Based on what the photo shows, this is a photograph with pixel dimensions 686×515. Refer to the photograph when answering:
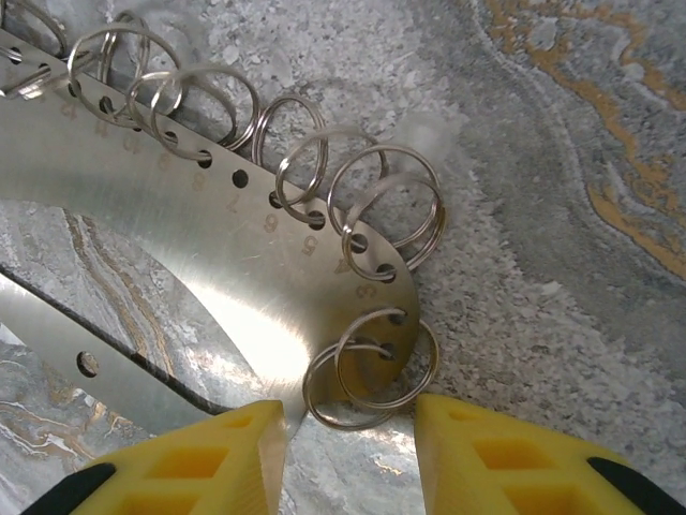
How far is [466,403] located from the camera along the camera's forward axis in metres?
0.085

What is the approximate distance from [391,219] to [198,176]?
0.048m

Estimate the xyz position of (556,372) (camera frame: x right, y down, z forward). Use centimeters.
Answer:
(4.4, 2.4, 8.6)

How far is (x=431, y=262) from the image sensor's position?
9.0cm

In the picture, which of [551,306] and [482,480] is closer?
[482,480]

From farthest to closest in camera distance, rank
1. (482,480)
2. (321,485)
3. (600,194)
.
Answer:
1. (321,485)
2. (600,194)
3. (482,480)

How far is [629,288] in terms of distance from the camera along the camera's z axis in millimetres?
80

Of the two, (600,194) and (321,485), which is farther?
(321,485)

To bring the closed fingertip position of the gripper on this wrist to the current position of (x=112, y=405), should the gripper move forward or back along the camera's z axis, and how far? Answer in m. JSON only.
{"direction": "forward", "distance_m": 0.027}

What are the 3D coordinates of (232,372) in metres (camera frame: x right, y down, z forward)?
(-0.029, 0.030, 0.108)

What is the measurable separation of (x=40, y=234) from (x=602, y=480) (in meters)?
0.142

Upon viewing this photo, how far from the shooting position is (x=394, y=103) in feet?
0.283

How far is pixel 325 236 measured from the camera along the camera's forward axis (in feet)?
0.306

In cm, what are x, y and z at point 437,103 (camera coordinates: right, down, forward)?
(1.9, -3.1, 8.4)

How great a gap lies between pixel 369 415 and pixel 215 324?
1.74 inches

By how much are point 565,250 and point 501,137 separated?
2.6cm

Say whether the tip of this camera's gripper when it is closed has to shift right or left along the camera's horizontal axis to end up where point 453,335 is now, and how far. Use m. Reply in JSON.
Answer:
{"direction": "right", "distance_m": 0.023}

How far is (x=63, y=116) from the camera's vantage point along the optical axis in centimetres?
10.9

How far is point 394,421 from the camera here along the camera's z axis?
9.8cm

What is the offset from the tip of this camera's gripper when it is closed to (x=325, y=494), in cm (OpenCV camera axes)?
(-0.6, 2.5, 1.3)

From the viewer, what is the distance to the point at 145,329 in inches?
4.45

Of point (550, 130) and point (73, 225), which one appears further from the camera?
point (73, 225)

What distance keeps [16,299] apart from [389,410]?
114 mm

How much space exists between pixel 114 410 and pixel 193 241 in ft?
0.194

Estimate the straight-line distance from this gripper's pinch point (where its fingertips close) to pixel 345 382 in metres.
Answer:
0.008

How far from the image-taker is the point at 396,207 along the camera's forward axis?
0.294 feet

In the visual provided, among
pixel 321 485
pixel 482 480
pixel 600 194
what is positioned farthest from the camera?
pixel 321 485
